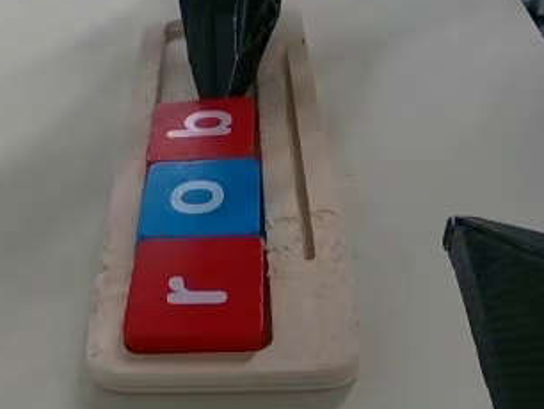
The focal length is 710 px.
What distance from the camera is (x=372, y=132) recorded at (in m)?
0.241

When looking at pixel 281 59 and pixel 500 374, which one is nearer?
pixel 500 374

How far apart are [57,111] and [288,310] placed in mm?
137

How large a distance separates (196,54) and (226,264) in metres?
0.087

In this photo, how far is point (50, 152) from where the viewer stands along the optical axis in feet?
0.801

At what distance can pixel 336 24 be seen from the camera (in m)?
0.296

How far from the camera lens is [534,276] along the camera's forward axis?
0.085 metres

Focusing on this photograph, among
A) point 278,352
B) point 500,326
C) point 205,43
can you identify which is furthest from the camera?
point 205,43

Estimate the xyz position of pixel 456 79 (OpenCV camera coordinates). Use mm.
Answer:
(64, -45, 261)

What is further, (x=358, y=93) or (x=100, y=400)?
(x=358, y=93)

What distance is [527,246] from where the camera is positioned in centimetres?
8.8

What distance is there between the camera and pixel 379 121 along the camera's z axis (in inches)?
9.62

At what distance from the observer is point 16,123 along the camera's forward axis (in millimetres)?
259

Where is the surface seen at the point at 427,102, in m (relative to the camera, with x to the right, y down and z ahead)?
(0.052, -0.035, 0.251)

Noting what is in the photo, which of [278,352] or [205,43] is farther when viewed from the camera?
[205,43]

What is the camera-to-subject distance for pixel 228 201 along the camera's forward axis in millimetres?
190

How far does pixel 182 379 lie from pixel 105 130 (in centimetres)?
11.6

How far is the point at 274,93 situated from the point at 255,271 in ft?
0.295

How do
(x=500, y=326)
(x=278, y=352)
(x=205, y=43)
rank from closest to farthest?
(x=500, y=326), (x=278, y=352), (x=205, y=43)

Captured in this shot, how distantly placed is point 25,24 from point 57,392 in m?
0.205

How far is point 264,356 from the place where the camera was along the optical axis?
16.7cm

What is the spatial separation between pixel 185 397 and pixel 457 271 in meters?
0.089

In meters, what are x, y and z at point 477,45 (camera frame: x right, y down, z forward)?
(0.076, -0.060, 0.276)
